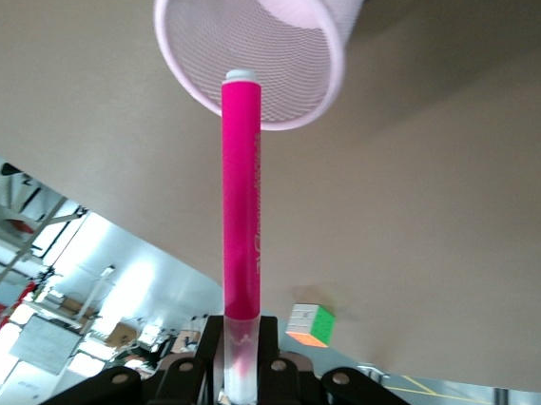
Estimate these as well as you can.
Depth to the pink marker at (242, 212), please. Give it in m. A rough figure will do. The pink marker at (242, 212) sits about 0.13 meters away.
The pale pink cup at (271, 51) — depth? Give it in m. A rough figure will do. Its depth is about 0.21 meters.
